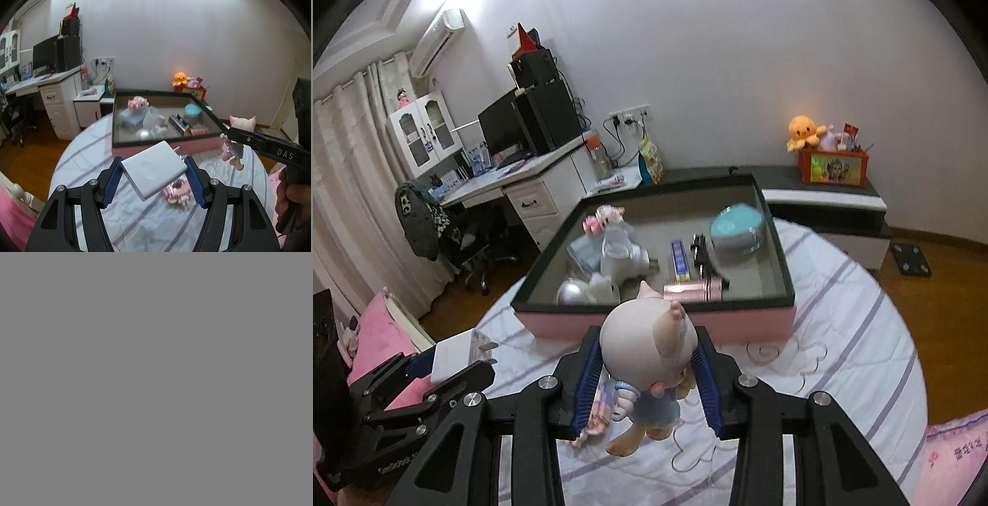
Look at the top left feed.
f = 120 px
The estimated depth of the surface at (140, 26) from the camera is 91.2 cm.
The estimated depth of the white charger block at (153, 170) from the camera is 9.5 cm.
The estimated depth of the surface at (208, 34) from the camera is 95.3 cm.
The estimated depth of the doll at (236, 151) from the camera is 14.4 cm.
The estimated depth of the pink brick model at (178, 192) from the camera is 16.9 cm.
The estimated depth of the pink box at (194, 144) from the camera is 24.5 cm.
